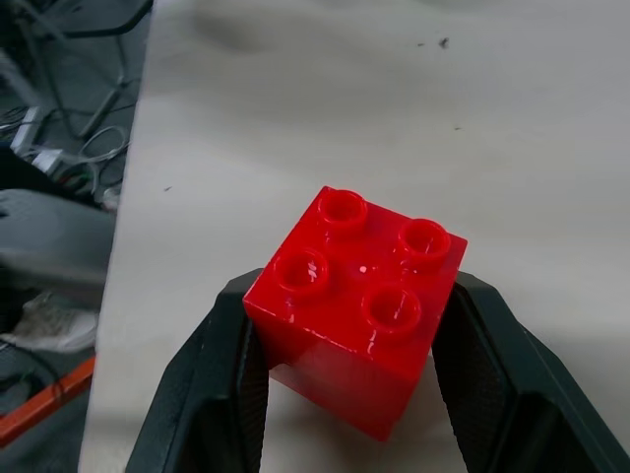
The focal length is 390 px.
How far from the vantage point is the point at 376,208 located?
0.280 ft

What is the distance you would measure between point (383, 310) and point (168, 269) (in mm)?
87

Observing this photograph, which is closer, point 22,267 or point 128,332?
point 128,332

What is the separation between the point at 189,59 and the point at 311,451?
0.203 m

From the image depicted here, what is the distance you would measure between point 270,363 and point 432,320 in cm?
3.8

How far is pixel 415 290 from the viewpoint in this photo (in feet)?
0.239

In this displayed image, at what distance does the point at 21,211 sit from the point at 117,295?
0.921ft

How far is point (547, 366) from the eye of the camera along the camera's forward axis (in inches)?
2.52

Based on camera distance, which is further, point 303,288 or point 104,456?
point 104,456

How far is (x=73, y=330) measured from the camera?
896 millimetres

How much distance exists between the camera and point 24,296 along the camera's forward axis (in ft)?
1.156

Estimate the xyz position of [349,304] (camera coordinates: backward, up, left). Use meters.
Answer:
(-0.072, -0.013, -0.007)

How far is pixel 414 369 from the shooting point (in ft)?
0.213

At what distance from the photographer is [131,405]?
0.349ft

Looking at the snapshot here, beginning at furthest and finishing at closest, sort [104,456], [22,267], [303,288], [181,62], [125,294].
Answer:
[22,267] > [181,62] > [125,294] > [104,456] > [303,288]

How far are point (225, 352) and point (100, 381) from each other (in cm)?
6.6

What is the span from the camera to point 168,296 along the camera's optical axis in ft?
0.412

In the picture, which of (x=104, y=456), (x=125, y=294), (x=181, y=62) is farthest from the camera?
(x=181, y=62)

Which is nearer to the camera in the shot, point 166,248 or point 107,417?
point 107,417

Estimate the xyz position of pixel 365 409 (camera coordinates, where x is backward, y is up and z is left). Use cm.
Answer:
(-8.1, -3.6, -1.2)

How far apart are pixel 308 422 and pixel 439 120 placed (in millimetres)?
125

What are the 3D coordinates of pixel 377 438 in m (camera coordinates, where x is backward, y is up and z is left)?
(-0.086, -0.045, -0.015)

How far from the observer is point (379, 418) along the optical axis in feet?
0.264
